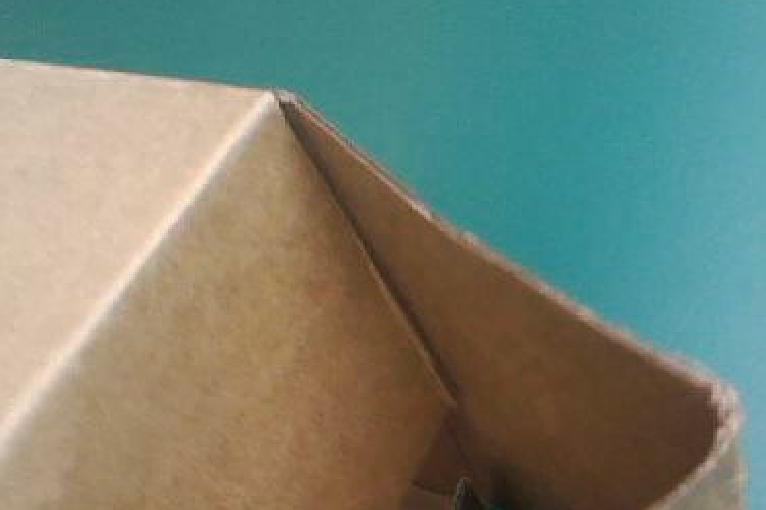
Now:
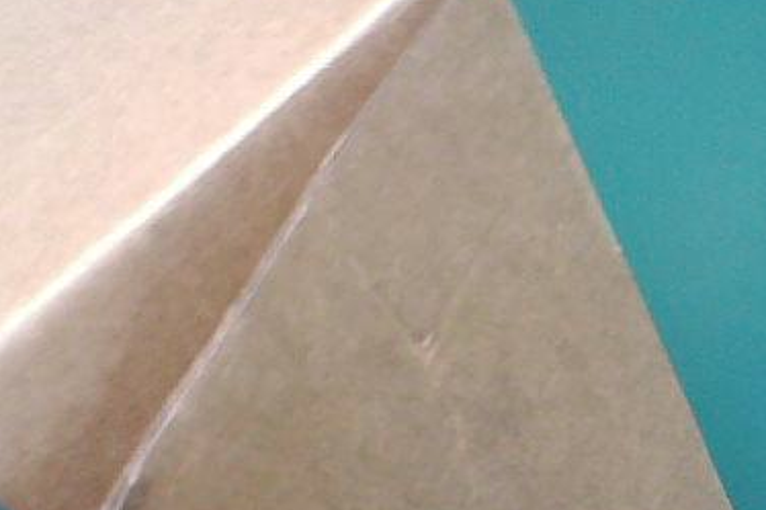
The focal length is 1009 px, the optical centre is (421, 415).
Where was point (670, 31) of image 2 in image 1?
[347, 16]
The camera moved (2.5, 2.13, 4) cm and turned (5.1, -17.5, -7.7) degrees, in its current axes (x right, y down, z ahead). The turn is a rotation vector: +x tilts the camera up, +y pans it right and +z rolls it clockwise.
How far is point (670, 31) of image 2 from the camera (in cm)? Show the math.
Same point in image 1: (347, 16)
Lens distortion: small
With the camera's turn undone = (347, 16) rotated by (-5.1, 17.5, 7.7) degrees = (705, 121)
Disparity in y = 121 − 31 = 90 px
Pixels from centre = 121 − 415 = -294 px
Depth = (focal length × move down − pixels from centre × move ahead) ÷ disparity = (1009 × 2.13 − (-294) × 4) ÷ 90 = (2149.17 − (-1176)) ÷ 90 = 3325.17 ÷ 90 = 36.9 cm
